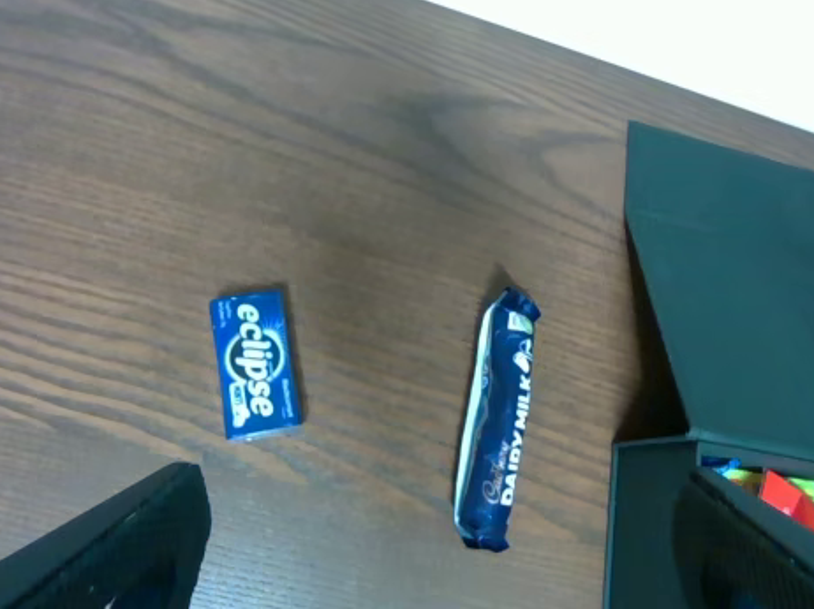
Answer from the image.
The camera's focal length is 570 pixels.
In this image, is the blue Cadbury Dairy Milk bar at [485, 477] narrower than 70 mm?
=> yes
Find the distance between the blue Cadbury Dairy Milk bar at [485, 477] and the camera.
=> That's 313 mm.
What would the blue Cadbury Dairy Milk bar at [485, 477] measure tip to tip?
=> Probably 149 mm.
